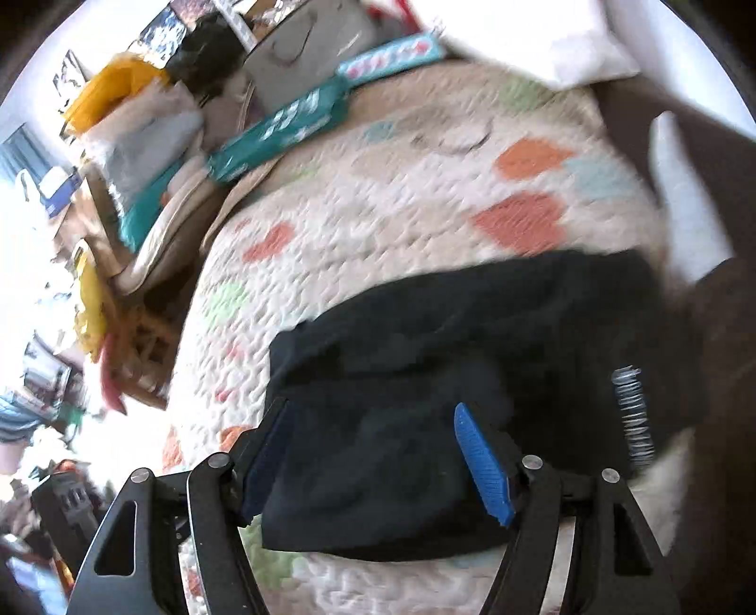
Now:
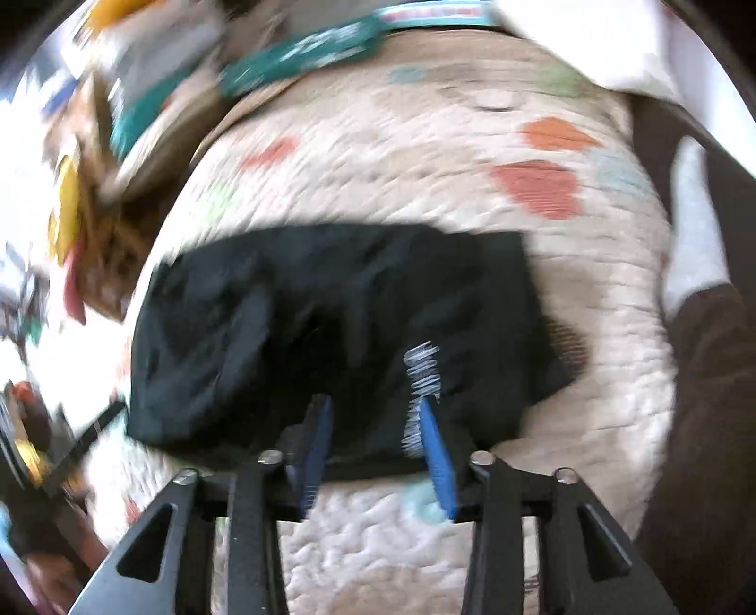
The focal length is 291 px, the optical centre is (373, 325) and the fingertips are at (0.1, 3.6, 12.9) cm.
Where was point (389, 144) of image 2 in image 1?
[374, 215]
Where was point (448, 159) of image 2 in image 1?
[431, 219]
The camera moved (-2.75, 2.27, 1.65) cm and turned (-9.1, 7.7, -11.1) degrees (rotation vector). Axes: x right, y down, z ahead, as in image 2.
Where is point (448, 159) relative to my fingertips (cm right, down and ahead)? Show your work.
Match in image 1: (431, 219)
Lens distortion: too large to triangulate
Depth ≈ 24.1 cm
Right of the camera ≈ 7.2 cm
Down from the camera ≈ -16.0 cm
Offset = (right, down, depth) - fingertips = (7.2, -16.0, 24.1) - (0.1, 3.6, 12.9) = (7.1, -19.6, 11.2) cm
Between the fingers? no
